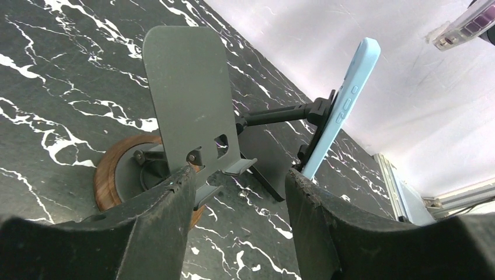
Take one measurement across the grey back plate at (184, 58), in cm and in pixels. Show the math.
Actual span ≈ 9.2 cm
Edge pixels: (174, 26), (214, 171)
Span in pixels = √((214 - 174)² + (171 - 26)²) = 150 px
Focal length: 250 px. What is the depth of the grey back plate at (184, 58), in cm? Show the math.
Depth = focal length × actual span / span in pixels = 250 × 9.2 / 150 = 15.3 cm
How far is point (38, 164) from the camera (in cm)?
16.5
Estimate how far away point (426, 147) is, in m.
0.66
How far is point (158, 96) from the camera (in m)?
0.13
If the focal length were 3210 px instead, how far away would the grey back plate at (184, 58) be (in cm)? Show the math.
Depth = focal length × actual span / span in pixels = 3210 × 9.2 / 150 = 196.9 cm
